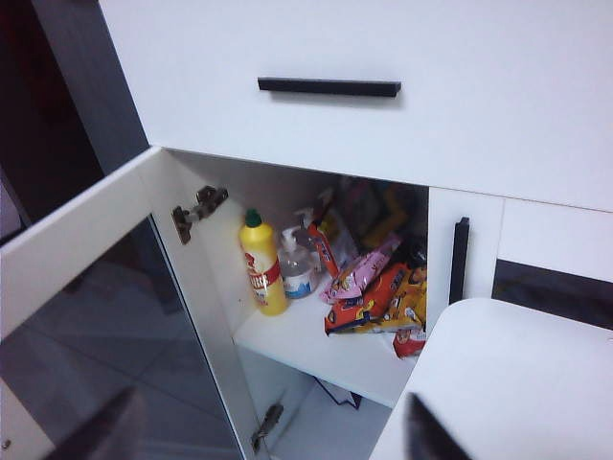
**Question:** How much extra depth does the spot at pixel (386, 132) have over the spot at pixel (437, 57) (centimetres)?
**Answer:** Looks like 5.9 cm.

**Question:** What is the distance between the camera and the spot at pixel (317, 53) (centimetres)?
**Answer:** Approximately 40.7 cm.

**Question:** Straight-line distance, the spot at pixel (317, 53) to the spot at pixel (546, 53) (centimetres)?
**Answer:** 19.1 cm

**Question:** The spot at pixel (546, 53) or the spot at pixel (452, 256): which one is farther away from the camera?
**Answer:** The spot at pixel (452, 256) is deeper.

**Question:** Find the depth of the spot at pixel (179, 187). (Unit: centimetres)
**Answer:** I'd estimate 64.2 cm.

